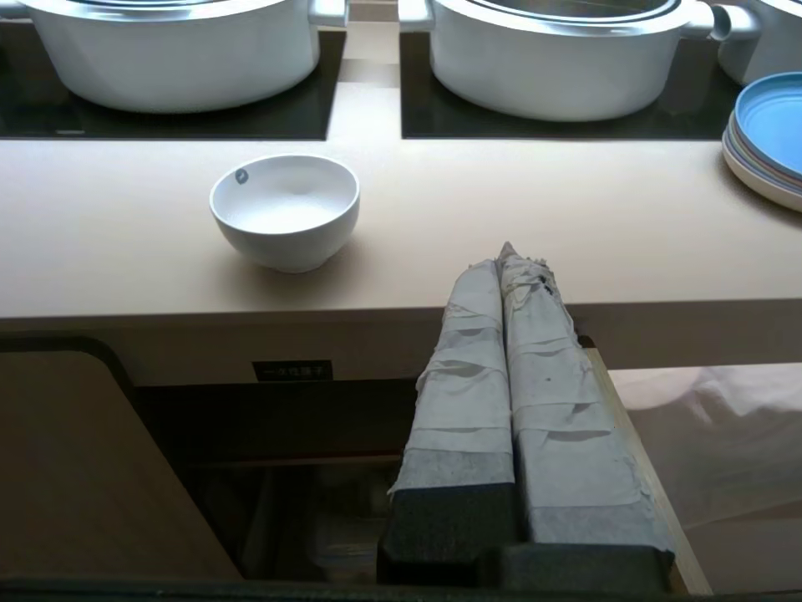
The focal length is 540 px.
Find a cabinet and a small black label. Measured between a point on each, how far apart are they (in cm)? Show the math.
Cabinet: pixel (37, 468), depth ≈ 46.8 cm
Small black label: pixel (292, 369), depth ≈ 40.9 cm
Gap in the image plane ≈ 26.5 cm
Depth gap = 46.8 − 40.9 = 5.9 cm
Total distance = √(gap in the image plane² + depth gap²) = √(26.5² + 5.9²) = 27.1 cm
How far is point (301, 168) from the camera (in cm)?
43.4
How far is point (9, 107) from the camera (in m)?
0.566
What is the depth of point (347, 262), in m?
0.422
